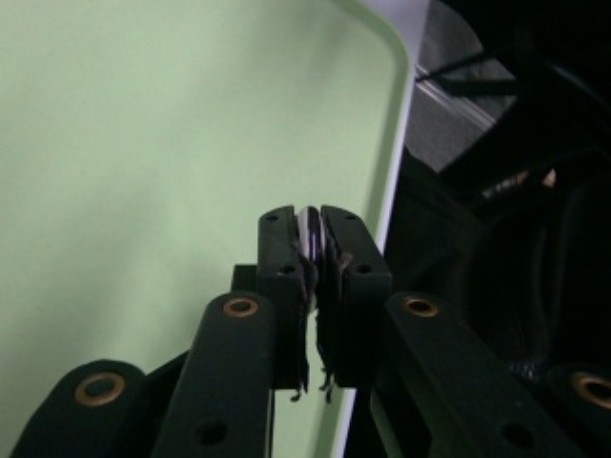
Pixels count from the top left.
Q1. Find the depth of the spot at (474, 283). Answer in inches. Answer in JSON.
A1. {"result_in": 12.6}

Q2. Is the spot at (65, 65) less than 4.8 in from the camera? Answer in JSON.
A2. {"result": false}

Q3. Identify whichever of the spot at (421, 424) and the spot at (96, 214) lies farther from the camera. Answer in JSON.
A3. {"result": "spot at (96, 214)"}

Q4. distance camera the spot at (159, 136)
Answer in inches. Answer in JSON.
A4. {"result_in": 8.5}

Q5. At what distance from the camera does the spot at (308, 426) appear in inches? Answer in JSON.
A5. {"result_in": 8.3}

